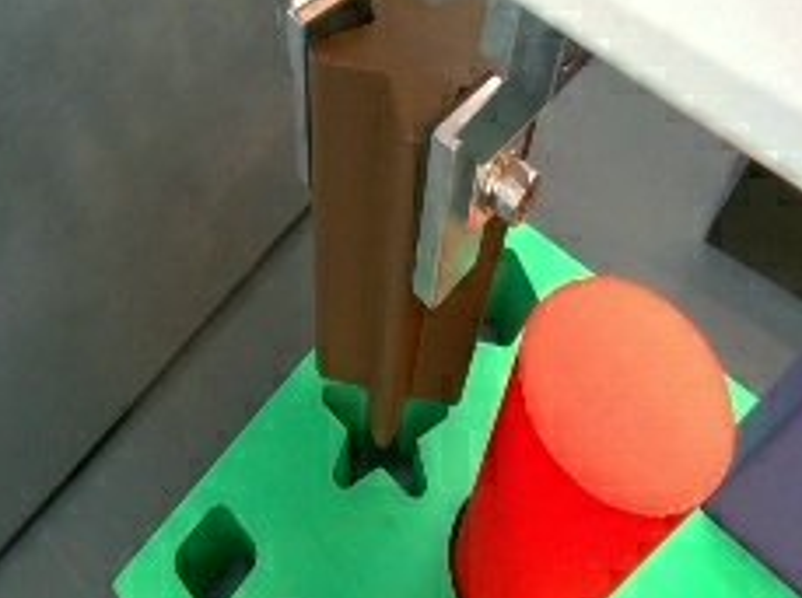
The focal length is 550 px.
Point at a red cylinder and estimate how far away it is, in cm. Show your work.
Position in the image: (614, 424)
Opposite edges: (491, 441), (690, 509)
Apparent size = √((690 - 491)² + (509 - 441)²) = 210 px
Real size ≈ 4.8 cm
Distance from the camera = focal length × real size / apparent size = 550 × 4.8 / 210 = 12.6 cm
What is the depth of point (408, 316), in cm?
15.4
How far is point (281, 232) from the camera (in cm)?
34.8
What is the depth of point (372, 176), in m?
0.138
